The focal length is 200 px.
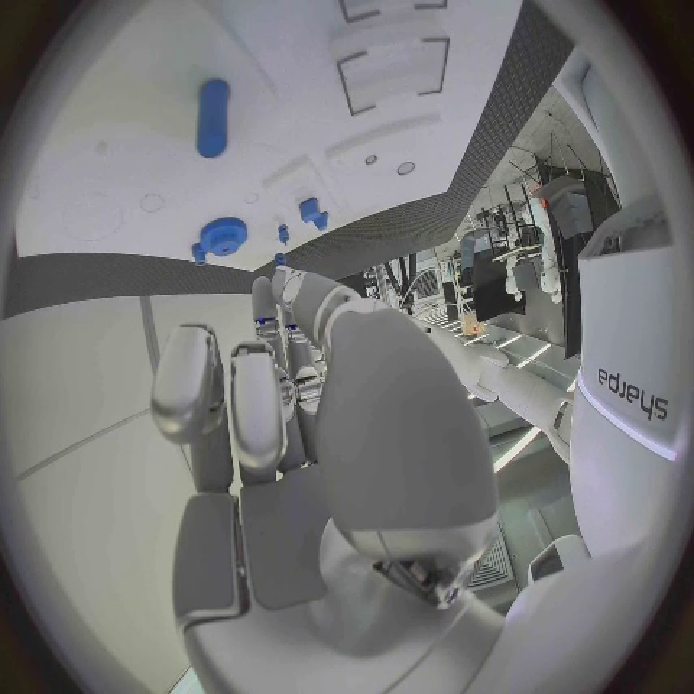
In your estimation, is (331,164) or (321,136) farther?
(331,164)

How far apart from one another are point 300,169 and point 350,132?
0.185ft

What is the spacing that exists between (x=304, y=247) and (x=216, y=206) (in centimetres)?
20.5

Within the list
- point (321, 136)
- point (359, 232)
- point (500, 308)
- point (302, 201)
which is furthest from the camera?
point (500, 308)

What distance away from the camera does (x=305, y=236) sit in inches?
11.76

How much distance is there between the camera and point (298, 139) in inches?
4.75

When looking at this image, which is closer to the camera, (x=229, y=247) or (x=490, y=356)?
(x=229, y=247)

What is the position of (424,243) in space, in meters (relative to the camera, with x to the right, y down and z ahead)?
(0.237, -0.234, 0.496)

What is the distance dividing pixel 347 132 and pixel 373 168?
59mm

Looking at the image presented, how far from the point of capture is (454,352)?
1.275 feet

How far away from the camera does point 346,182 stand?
0.190 m

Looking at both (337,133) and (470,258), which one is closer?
(337,133)

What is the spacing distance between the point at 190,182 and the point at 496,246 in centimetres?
258.9

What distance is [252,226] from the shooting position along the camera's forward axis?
0.721ft

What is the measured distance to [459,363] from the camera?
1.290 ft

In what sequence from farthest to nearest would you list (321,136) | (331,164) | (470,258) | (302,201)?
(470,258) > (302,201) > (331,164) > (321,136)

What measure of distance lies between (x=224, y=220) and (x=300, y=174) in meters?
0.097

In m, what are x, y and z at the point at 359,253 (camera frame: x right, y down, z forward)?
(0.046, -0.184, 0.461)

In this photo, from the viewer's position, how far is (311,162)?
0.489ft

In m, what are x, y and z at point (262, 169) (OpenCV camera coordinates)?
(-0.070, -0.127, 0.140)

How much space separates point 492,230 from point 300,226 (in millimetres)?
2283

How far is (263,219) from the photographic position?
21.4 centimetres

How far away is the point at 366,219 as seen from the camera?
0.995 feet
